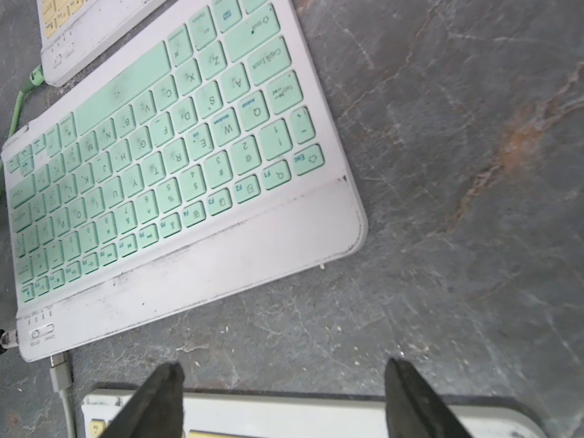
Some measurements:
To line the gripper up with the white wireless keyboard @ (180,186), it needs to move 5.7 centimeters left.
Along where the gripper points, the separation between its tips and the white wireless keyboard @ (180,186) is 10.5 centimeters.
